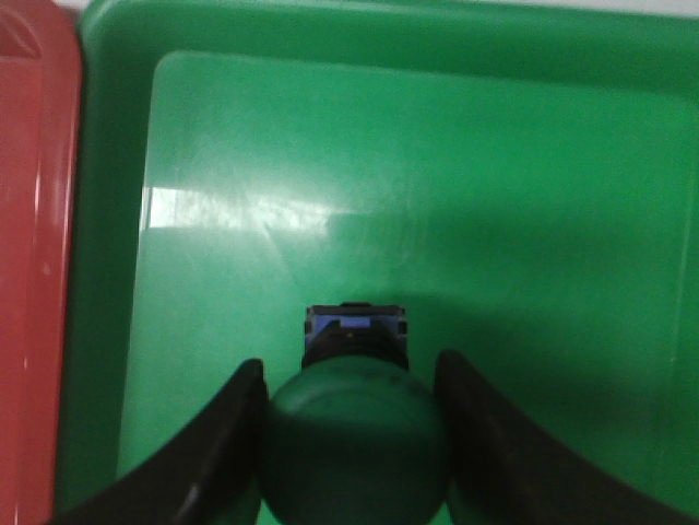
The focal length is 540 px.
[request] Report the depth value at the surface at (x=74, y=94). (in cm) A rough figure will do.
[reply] 19 centimetres
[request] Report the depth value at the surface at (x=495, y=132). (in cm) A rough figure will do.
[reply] 22 centimetres
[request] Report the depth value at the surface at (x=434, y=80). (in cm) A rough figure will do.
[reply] 21 centimetres
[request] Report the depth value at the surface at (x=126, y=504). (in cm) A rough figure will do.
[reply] 7 centimetres
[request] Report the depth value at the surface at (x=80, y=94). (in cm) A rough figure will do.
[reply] 19 centimetres
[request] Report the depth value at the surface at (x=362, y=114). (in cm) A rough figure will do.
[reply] 22 centimetres
